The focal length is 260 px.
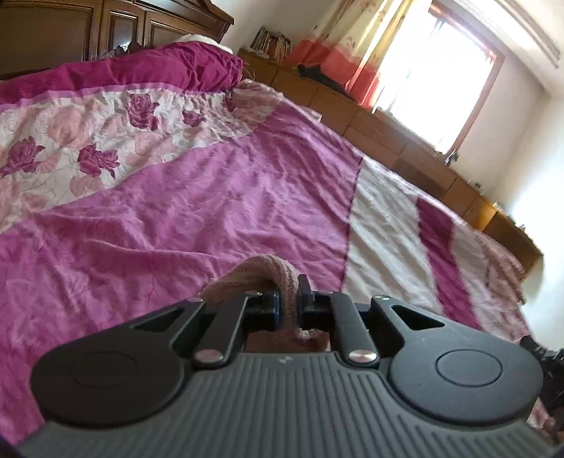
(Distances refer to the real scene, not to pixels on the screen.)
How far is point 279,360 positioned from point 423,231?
3.118 ft

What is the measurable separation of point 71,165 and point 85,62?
32.5cm

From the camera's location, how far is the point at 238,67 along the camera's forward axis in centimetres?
112.2

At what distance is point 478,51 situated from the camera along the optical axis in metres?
1.958

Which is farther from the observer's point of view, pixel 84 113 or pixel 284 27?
pixel 284 27

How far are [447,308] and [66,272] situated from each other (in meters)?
0.752

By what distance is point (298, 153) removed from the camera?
33.40 inches

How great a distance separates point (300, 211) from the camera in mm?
610

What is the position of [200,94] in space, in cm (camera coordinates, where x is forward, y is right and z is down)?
(92.0, -34.0, -48.5)

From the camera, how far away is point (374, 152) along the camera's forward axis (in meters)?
2.221

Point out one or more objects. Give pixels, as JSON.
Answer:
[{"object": "pink knit garment", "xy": [261, 273]}]

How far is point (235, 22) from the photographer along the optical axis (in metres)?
1.669

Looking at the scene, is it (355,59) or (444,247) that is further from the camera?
(355,59)

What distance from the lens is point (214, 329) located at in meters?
0.071

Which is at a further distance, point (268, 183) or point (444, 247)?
point (444, 247)

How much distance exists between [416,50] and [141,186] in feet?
9.776

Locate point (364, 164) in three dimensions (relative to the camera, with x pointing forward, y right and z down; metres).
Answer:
(1.055, 0.329, -0.220)

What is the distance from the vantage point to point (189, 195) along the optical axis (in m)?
0.448
